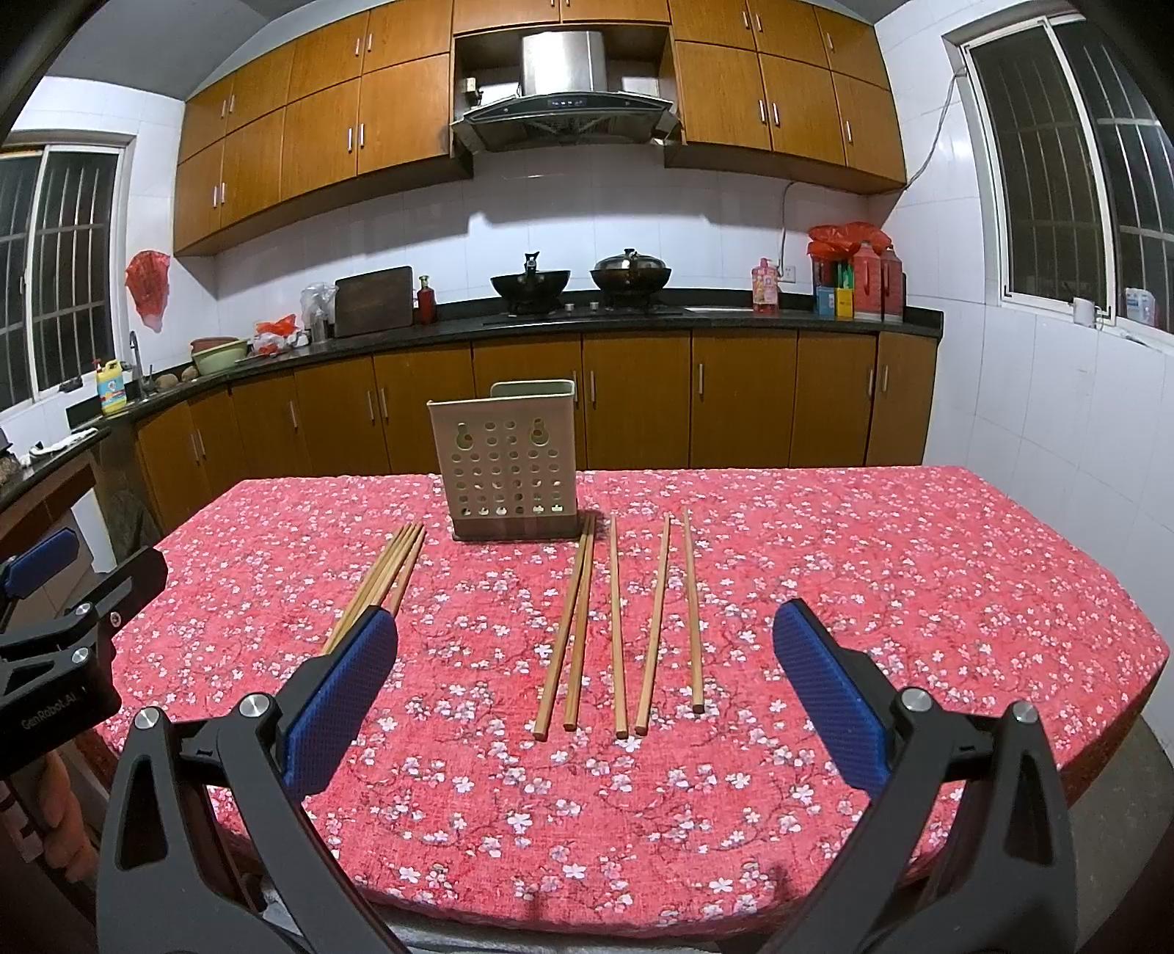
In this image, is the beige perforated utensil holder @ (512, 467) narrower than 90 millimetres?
no
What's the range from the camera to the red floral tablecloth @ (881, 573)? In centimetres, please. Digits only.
34.6
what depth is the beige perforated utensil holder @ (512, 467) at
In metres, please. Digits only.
0.419
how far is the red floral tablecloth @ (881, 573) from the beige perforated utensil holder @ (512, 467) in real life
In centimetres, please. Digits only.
36.1
